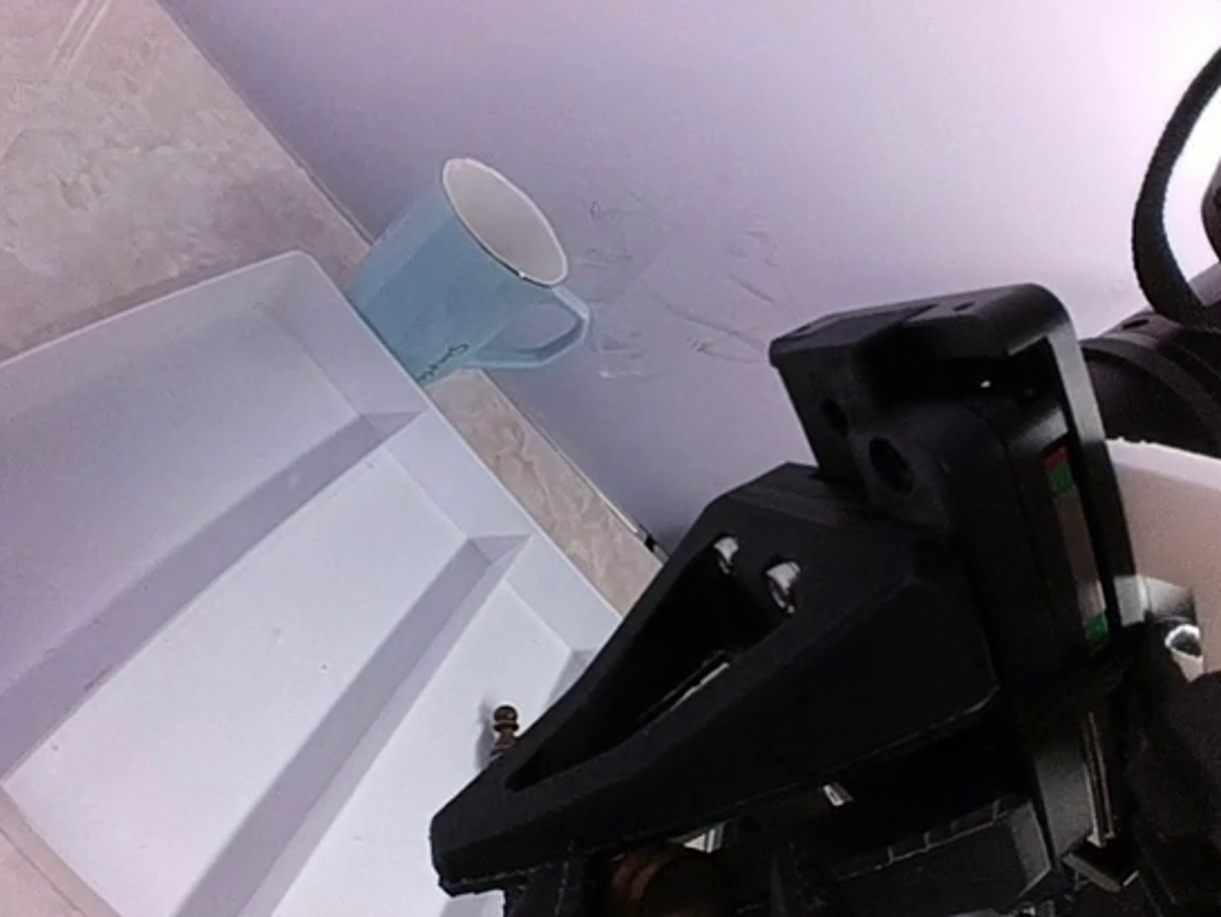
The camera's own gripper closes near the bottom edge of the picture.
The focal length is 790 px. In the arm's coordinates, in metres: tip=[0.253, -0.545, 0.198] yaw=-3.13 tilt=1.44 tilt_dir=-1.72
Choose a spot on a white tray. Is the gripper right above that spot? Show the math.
White tray: at (251, 607)
Spot straight below the gripper: (678, 888)
Offset right in the image ≈ -0.031 m
Offset up in the image ≈ 0.144 m
Image right, in the arm's axes = (cos(yaw), sin(yaw)) = (cos(-3.13), sin(-3.13)) = (-1.000, -0.012)
Image up, in the arm's axes = (-sin(yaw), cos(yaw)) = (0.012, -1.000)
Move = offset right × image right + offset up × image up = -0.031 × (-1.000, -0.012) + 0.144 × (0.012, -1.000) = (0.033, -0.144) m
New position = tip + move = (0.253, -0.545) + (0.033, -0.144) = (0.286, -0.689) m
Length of the move = √(0.033² + (-0.144)²) = 0.148 m
Lined up (within 0.02 m)? 0.148 ≥ 0.02, so no
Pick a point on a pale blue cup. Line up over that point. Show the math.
Pale blue cup: at (475, 256)
Spot straight below the gripper: (678, 888)
Offset right in the image ≈ -0.040 m
Offset up in the image ≈ 0.284 m
Image right, in the arm's axes = (cos(yaw), sin(yaw)) = (cos(-3.13), sin(-3.13)) = (-1.000, -0.012)
Image up, in the arm's axes = (-sin(yaw), cos(yaw)) = (0.012, -1.000)
Move = offset right × image right + offset up × image up = -0.040 × (-1.000, -0.012) + 0.284 × (0.012, -1.000) = (0.043, -0.284) m
New position = tip + move = (0.253, -0.545) + (0.043, -0.284) = (0.296, -0.829) m
Length of the move = √(0.043² + (-0.284)²) = 0.287 m
Lined up before moving (within 0.02 m)? 0.287 ≥ 0.02, so no
